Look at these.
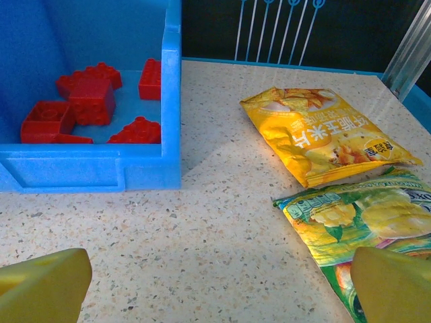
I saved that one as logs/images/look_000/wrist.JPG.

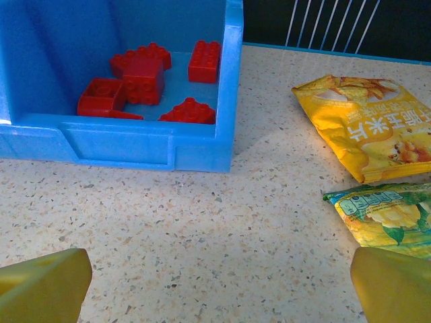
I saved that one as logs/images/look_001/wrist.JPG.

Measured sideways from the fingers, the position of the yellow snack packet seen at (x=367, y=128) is 134 mm to the right.
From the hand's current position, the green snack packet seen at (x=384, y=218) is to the right.
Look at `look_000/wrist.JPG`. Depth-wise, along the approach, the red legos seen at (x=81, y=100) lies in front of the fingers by 180 mm.
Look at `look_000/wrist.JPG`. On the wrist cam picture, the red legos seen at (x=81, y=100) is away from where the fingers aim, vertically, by 17 mm up.
